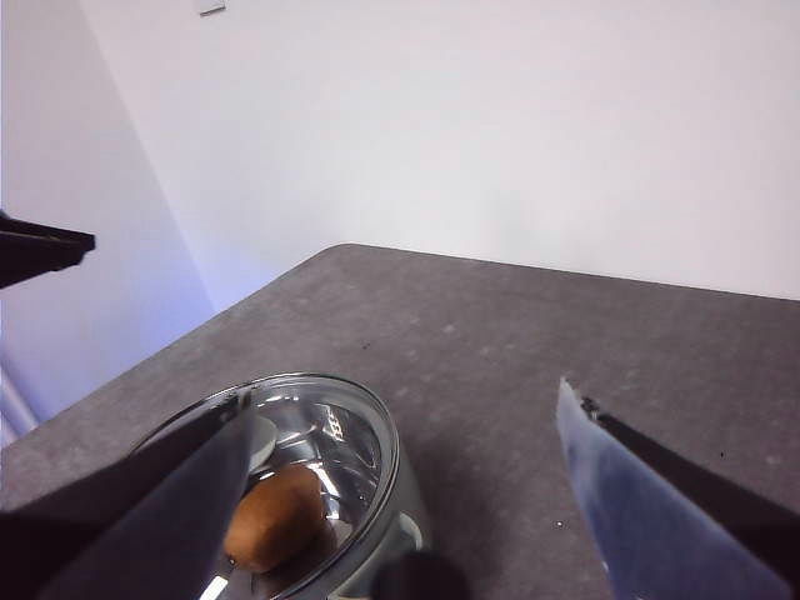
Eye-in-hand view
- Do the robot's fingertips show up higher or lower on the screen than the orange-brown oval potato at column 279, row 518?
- higher
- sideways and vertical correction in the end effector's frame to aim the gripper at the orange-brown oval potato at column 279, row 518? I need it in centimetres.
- 9.9 cm to the left / 24.1 cm down
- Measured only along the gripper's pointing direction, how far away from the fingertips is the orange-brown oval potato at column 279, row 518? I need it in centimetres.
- 22.8 cm
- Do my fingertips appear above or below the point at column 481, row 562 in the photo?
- above
